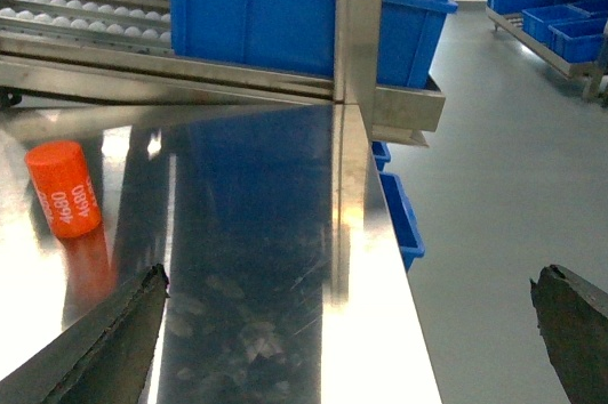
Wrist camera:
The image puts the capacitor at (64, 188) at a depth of 0.411 m.
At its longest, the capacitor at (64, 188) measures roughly 0.093 m.
